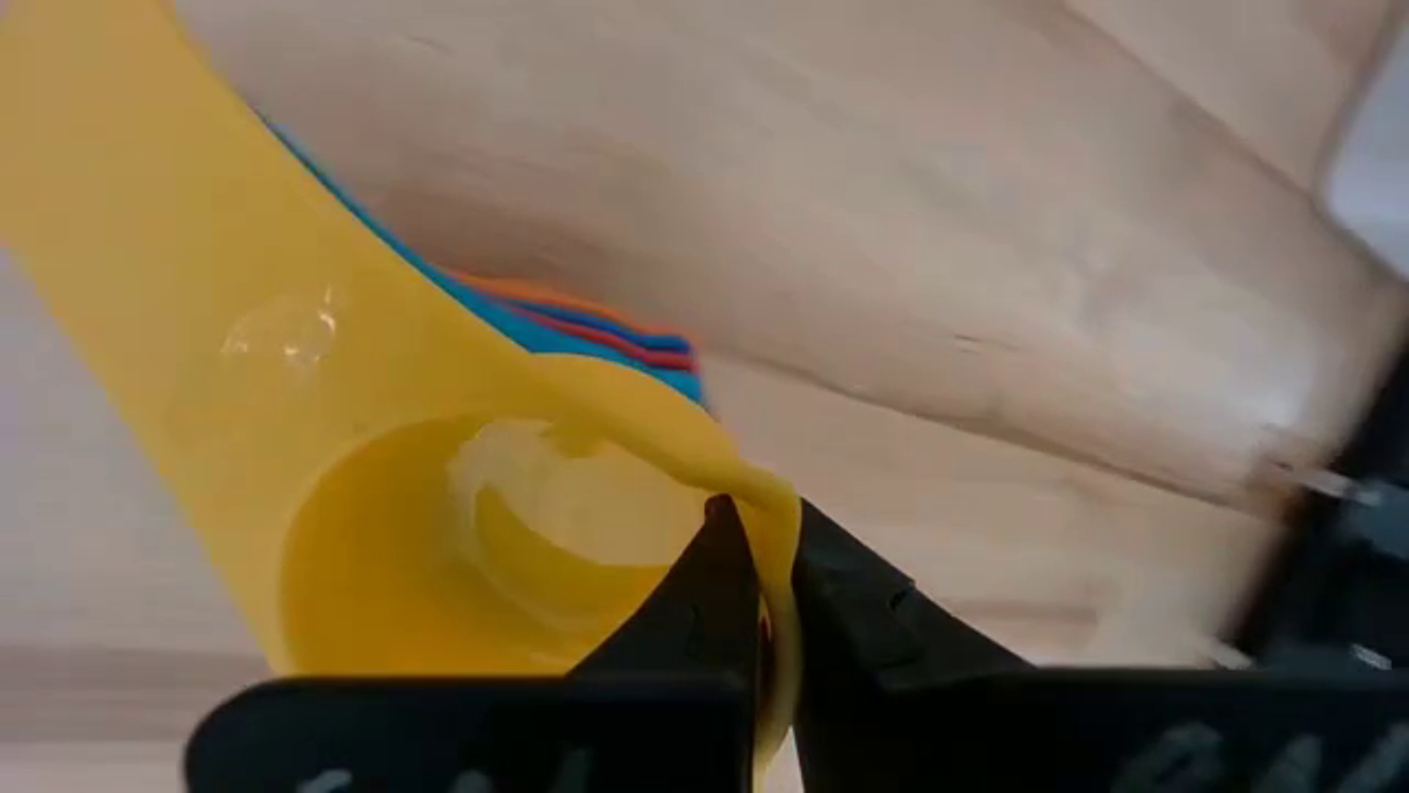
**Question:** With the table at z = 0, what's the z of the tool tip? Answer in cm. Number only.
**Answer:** 10.4

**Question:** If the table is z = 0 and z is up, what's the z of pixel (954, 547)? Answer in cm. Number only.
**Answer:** 0.0

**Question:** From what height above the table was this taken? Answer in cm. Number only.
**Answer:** 18.8

